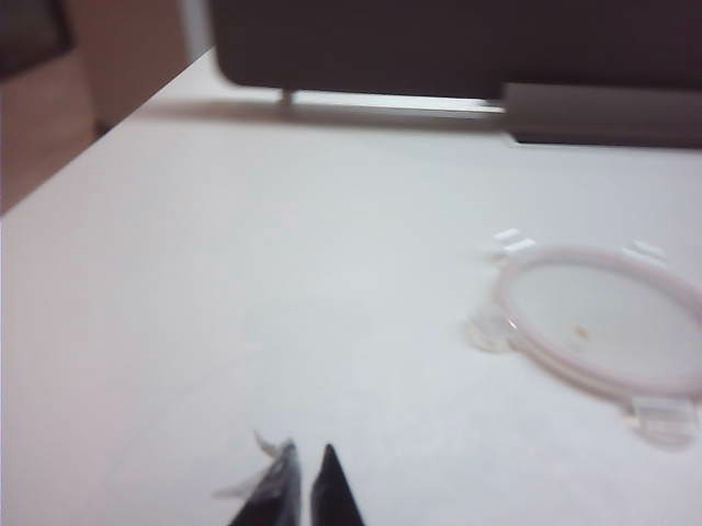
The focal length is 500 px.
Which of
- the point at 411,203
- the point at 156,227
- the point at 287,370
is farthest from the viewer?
the point at 411,203

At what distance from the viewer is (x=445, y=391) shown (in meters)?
0.285

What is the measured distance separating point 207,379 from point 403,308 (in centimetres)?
13.7

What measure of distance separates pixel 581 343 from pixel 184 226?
0.321 m

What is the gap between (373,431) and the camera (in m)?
0.259

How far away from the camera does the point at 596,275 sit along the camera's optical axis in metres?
0.395

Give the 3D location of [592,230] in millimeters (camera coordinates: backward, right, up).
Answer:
(-464, 216, 31)

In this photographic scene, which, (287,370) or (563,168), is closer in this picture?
(287,370)

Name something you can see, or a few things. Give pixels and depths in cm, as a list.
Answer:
- lid [598, 317]: 34.8 cm

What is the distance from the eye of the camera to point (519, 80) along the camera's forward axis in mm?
703

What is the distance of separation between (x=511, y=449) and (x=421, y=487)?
0.175ft

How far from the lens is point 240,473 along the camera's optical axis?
0.766 ft

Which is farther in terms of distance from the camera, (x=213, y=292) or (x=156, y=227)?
(x=156, y=227)

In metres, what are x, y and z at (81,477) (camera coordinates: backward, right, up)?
(-0.226, -0.126, -0.097)

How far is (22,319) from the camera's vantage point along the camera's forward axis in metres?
0.316

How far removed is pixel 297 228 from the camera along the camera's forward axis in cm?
43.4

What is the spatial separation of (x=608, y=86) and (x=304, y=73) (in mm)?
424

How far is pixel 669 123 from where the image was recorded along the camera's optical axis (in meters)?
0.704
